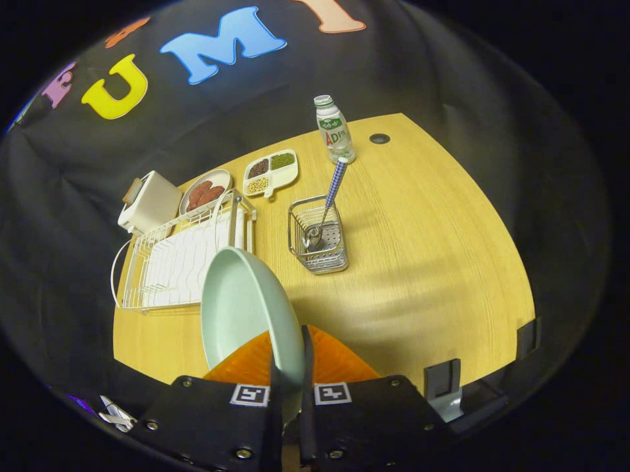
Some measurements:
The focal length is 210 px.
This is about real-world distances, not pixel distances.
Distance between the spot at (x=392, y=292) and the spot at (x=146, y=126) please
Answer:
roughly 95.3 cm
How big is the depth gap between the spot at (x=146, y=126) and the spot at (x=335, y=303)?
Answer:
About 18.2 cm.
Range to the spot at (x=189, y=97)?
Answer:
I'd say 48.3 cm.
